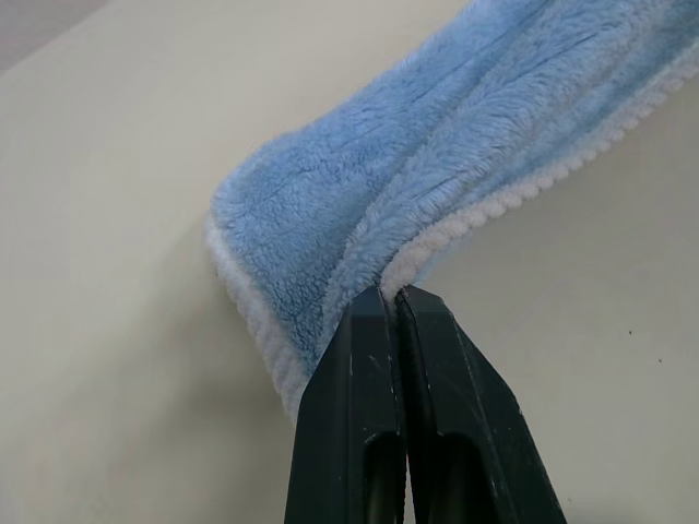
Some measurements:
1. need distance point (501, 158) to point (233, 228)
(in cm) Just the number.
9.0
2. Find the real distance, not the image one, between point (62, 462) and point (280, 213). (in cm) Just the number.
12.4
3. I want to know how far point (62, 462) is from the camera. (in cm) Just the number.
15.7
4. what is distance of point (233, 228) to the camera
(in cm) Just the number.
14.9
